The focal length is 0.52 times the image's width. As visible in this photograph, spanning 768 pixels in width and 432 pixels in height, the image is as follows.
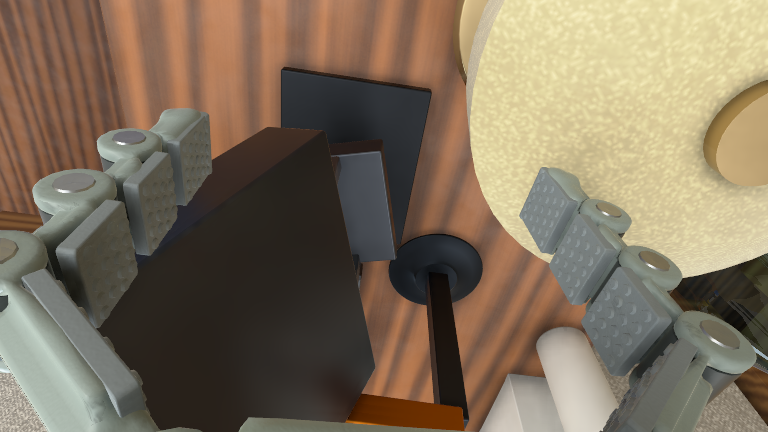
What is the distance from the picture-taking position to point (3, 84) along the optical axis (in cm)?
117.2

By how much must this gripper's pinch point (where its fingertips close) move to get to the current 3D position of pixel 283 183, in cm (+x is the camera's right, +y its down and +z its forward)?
(-4.7, 0.1, 5.4)

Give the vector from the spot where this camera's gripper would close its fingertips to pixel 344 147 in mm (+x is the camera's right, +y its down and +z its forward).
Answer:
(-30, -38, 183)

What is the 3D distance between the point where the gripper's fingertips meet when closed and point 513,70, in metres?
0.07

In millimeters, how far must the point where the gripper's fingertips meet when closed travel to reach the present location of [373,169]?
179

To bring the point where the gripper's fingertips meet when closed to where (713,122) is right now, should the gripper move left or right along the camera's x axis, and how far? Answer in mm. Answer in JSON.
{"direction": "right", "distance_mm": 125}

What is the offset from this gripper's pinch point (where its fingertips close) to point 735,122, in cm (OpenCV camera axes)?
(12.7, -1.6, -0.2)

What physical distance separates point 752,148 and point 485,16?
0.12 m

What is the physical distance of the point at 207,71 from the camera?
0.39 meters

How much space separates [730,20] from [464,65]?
249 mm

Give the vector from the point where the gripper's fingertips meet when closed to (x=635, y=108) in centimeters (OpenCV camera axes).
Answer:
(9.6, -2.3, 0.4)

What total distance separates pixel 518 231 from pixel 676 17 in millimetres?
113

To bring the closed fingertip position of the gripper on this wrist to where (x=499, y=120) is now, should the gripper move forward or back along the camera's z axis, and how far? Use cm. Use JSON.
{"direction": "forward", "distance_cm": 3.2}

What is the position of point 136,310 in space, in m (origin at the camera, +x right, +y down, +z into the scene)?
(-0.086, 0.033, 0.142)

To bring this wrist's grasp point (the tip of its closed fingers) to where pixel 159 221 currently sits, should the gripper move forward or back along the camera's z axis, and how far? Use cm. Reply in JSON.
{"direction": "back", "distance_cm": 3.9}

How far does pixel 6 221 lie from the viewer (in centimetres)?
122.9

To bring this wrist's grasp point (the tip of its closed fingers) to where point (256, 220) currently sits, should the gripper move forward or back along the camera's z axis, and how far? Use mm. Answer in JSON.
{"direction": "forward", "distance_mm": 40}

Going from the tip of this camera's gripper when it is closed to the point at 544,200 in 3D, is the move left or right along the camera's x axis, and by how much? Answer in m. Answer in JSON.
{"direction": "right", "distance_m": 0.058}

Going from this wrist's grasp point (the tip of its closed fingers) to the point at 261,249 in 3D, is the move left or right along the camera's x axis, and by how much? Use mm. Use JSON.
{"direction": "left", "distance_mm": 56}

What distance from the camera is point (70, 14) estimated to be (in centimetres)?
106.5
